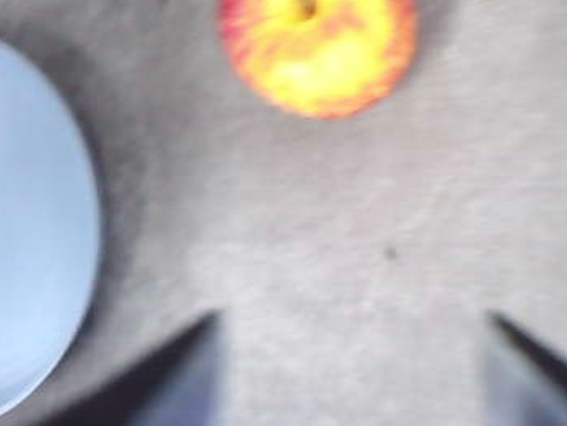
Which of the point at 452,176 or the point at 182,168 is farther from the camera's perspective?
the point at 182,168

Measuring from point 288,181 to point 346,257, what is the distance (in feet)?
0.145

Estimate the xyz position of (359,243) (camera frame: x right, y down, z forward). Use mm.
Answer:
(33, 13, 317)

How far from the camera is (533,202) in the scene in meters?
0.283

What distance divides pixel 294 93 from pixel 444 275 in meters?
0.100

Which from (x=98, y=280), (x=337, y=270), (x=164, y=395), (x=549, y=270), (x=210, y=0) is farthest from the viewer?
(x=98, y=280)

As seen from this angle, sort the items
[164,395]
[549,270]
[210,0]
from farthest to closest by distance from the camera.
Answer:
[210,0] → [549,270] → [164,395]

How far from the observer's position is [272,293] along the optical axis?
0.337 m

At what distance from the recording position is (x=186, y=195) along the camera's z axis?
1.171 ft

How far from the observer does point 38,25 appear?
396 mm

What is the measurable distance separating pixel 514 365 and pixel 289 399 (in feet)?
0.781

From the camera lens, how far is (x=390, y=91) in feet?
1.014

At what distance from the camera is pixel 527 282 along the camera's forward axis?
0.285 metres

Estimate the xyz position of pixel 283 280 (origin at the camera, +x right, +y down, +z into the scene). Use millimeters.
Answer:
(0, 31, 335)

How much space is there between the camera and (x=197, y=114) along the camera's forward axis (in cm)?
35.3

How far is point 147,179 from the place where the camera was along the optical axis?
367 millimetres

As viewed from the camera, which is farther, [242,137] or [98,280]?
[98,280]

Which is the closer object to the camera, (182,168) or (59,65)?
(182,168)

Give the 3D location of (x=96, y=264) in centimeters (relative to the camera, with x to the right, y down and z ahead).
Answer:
(-9.1, 2.5, 37.4)

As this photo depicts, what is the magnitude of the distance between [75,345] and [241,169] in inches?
5.14

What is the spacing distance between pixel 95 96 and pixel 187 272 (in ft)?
0.337

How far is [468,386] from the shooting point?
0.974 ft

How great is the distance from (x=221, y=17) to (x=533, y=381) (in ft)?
0.676
